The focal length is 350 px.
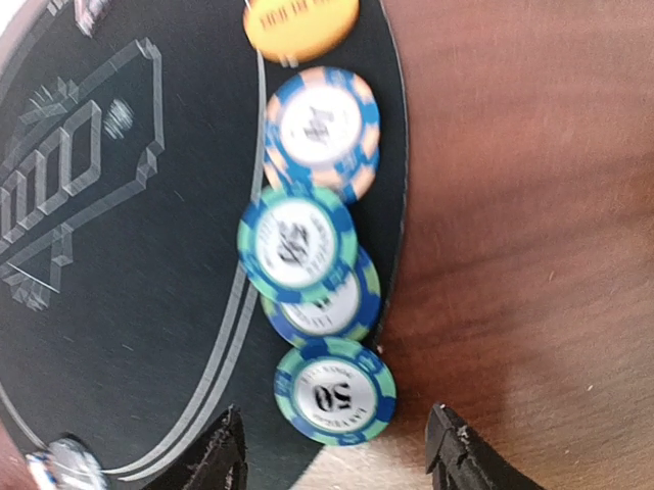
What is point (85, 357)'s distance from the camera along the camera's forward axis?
0.488 ft

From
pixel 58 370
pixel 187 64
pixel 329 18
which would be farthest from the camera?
pixel 58 370

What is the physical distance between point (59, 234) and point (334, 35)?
0.600ft

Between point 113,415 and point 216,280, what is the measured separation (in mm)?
106

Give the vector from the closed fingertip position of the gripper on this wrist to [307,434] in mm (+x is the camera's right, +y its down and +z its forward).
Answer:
(-10, 11, 14)

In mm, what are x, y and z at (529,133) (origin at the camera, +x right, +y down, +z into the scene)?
(65, -36, 98)

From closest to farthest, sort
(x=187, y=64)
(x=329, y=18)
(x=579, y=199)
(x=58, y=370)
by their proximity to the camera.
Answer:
(x=579, y=199)
(x=329, y=18)
(x=187, y=64)
(x=58, y=370)

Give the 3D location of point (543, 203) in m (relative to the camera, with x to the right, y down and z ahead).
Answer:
(0.067, -0.012, 0.096)

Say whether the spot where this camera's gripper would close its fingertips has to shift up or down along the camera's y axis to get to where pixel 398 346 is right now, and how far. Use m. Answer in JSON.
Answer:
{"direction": "up", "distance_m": 0.021}

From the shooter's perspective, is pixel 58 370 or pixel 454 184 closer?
pixel 454 184

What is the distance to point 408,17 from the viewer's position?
0.367 ft

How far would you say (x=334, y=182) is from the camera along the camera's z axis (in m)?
0.107

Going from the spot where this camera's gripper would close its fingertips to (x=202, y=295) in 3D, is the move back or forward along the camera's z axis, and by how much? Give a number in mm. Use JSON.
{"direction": "forward", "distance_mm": 34}

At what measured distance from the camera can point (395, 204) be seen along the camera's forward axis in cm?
10.7

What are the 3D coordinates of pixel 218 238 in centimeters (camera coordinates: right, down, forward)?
(-4.3, -0.2, 12.6)

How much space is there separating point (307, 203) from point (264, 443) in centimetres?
9.1

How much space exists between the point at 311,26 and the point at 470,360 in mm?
133

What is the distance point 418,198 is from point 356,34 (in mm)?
68

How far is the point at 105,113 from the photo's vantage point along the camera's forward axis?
0.506 feet

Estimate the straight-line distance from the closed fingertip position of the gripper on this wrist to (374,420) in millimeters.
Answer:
15

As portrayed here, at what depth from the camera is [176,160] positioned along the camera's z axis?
13.5 cm

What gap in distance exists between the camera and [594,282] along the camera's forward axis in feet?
0.292

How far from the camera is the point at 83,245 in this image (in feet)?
0.498

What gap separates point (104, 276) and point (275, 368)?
100 mm

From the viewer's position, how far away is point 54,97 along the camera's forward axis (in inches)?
7.01

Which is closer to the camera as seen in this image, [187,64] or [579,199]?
[579,199]

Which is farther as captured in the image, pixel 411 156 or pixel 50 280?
pixel 50 280
